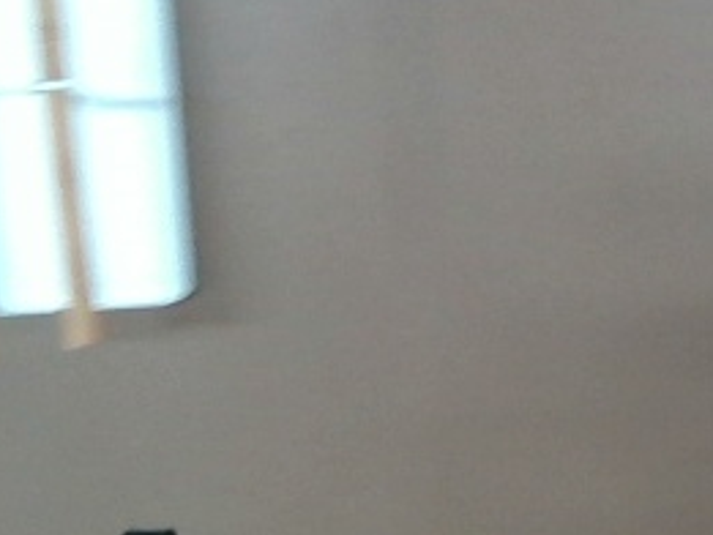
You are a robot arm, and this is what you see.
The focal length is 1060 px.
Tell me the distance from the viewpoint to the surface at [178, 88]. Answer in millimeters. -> Approximately 597 mm.
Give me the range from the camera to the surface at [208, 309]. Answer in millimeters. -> Approximately 616 mm.
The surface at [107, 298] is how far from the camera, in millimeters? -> Approximately 611 mm.
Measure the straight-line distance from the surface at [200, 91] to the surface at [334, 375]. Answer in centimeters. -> Approximately 17.4 cm.
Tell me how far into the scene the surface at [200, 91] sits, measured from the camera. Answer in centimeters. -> Approximately 59.6 cm.
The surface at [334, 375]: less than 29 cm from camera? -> No.
